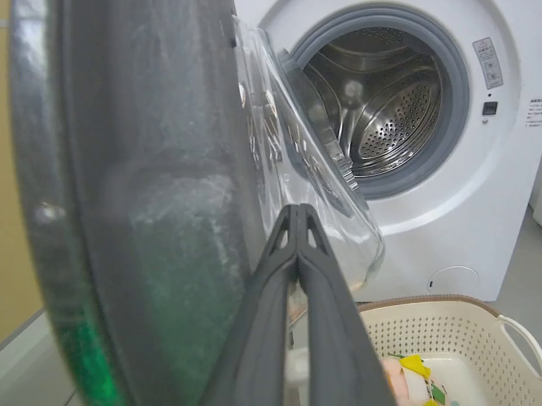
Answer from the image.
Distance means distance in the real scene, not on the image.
Between the point at column 521, row 286 and the point at column 415, row 148, the distance is 520 mm.
Along the camera's viewing axis, the point at column 521, row 286 is 633 mm out.
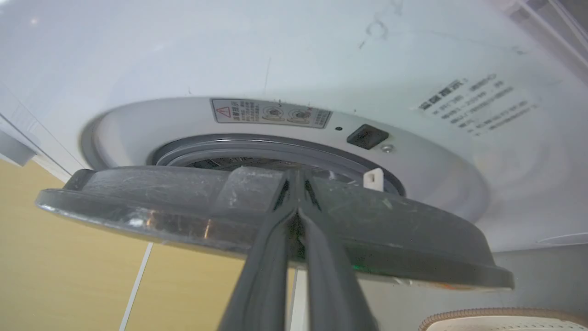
Between the point at column 338, row 143 and the point at column 519, row 41, the distance is 117 mm.
Along the camera's viewing axis, the point at column 90, row 89 is 126 mm out.
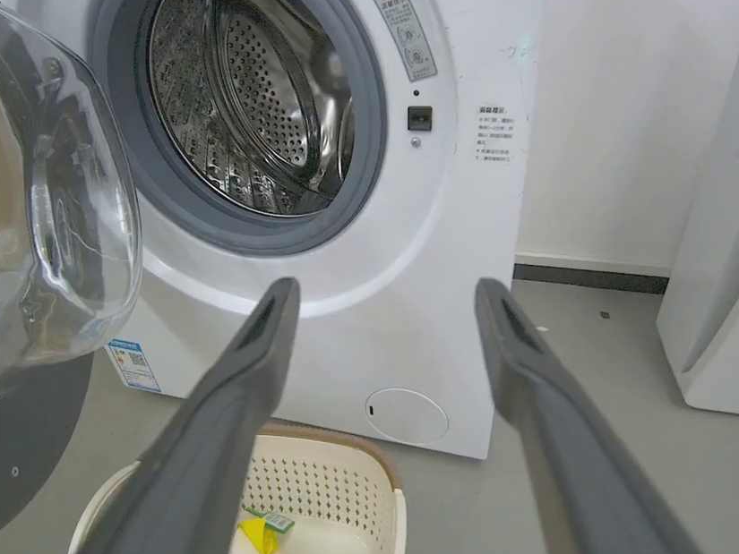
Between the point at column 576, row 95 and the point at column 87, row 12, the distance is 741 mm.
Along the camera's viewing axis, the point at column 576, row 95 is 770 mm out.
